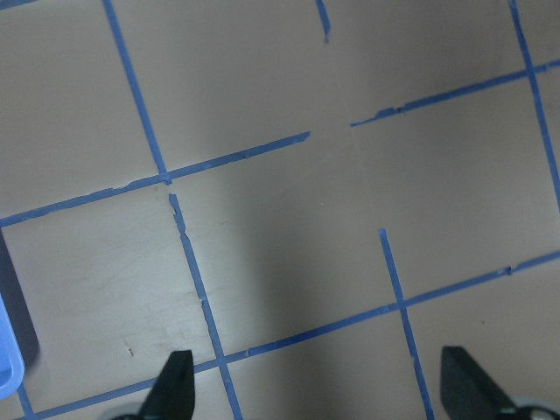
point-to-point distance the surface at x=147, y=346–the surface at x=228, y=285 (centimetres) = 12.4
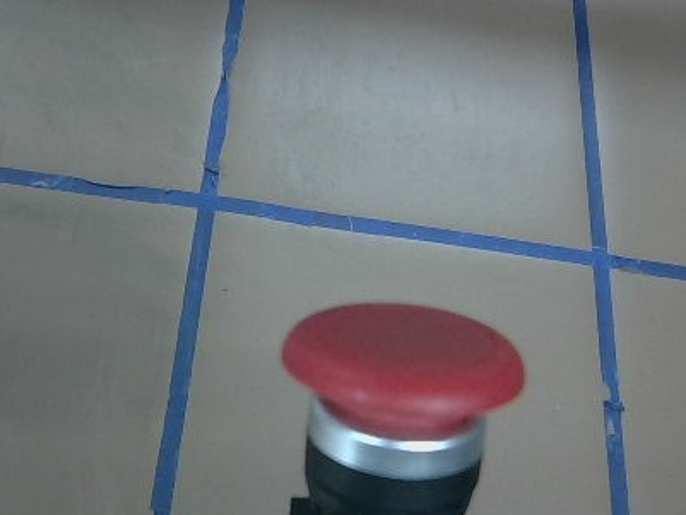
point-to-point distance the surface at x=515, y=175–the surface at x=344, y=308 (centimetres) = 39.5
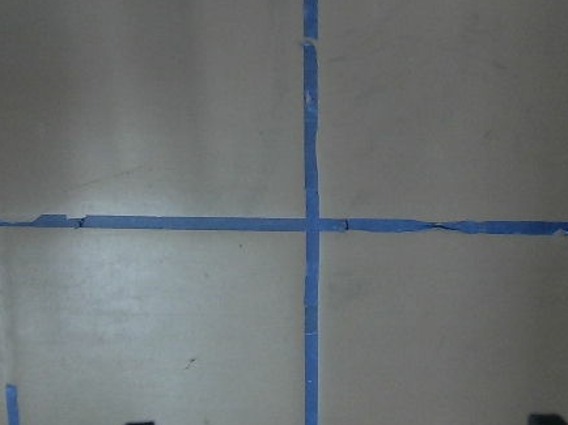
point-to-point distance the surface at x=17, y=307–the surface at x=309, y=107 (centimetres) = 28.1
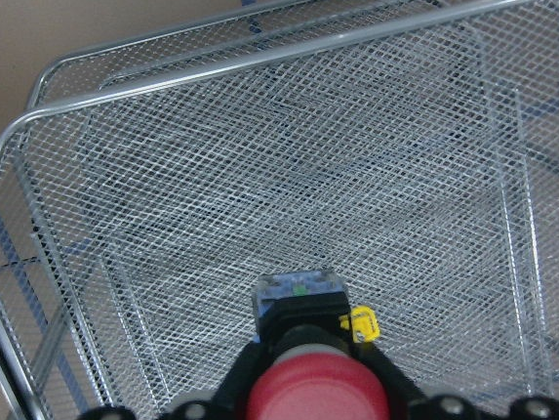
point-to-point distance the surface at x=2, y=275–the surface at x=72, y=101 (centimetres) = 25.2
